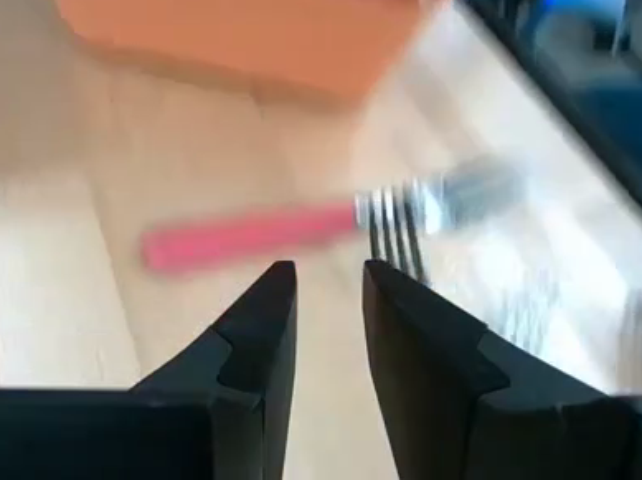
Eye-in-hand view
(1) How far is the pink-handled utensil at pixel (454, 198) laterally from where the fingertips are?
[A] 8 cm to the right
[B] 8 cm to the left
Solution: [A] 8 cm to the right
(2) How much does the wrist need to advance for the fingertips to be even with the pink-handled utensil at pixel (454, 198)?
[A] 17 cm
[B] 8 cm
Solution: [A] 17 cm
